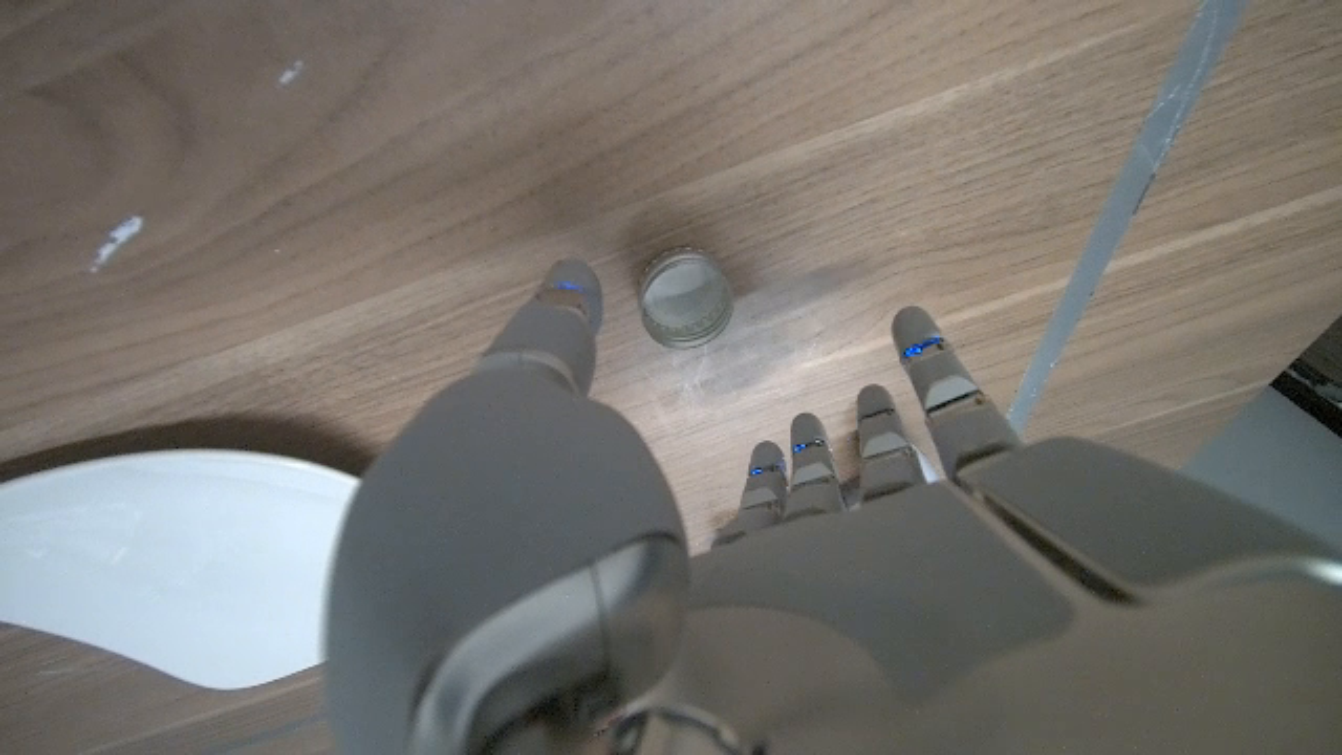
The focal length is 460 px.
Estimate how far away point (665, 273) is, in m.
0.190
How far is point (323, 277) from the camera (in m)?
0.174
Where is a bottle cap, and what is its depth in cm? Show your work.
Pixel: (688, 298)
Endpoints: (685, 250), (685, 347)
Span in pixels = 347 - 250 = 97 px
True span: about 4.0 cm
Distance = focal length * true span / span in pixels = 460 * 4.0 / 97 = 19.0 cm
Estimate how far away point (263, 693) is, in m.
0.394
